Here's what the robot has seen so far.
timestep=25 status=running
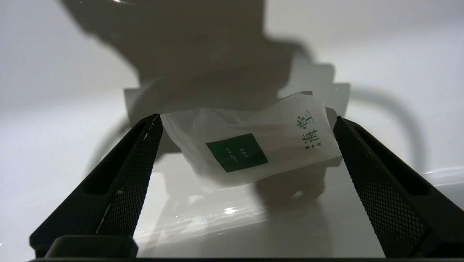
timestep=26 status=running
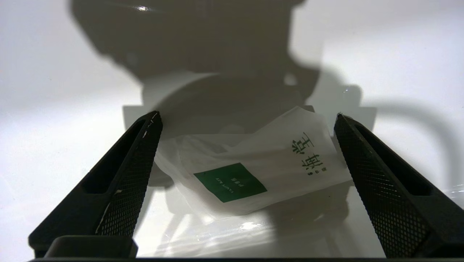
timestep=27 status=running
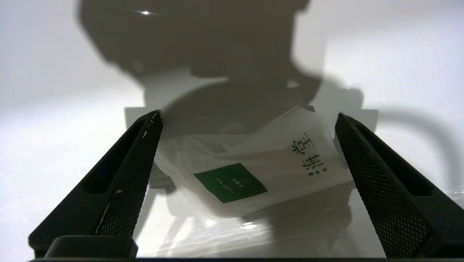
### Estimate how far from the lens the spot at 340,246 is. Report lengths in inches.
6.5 inches

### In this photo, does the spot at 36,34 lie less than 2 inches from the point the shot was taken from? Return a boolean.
false

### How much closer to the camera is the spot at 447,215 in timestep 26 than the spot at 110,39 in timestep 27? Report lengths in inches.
1.8 inches

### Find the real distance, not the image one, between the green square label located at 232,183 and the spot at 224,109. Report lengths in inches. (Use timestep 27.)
1.6 inches

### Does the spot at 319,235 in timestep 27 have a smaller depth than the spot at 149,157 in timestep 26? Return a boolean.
false

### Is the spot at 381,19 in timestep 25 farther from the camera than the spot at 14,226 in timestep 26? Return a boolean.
false

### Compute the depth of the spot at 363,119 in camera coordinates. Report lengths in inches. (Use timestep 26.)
5.0 inches

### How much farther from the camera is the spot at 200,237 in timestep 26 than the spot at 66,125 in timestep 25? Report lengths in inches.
1.1 inches

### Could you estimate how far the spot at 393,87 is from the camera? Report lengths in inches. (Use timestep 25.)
5.6 inches

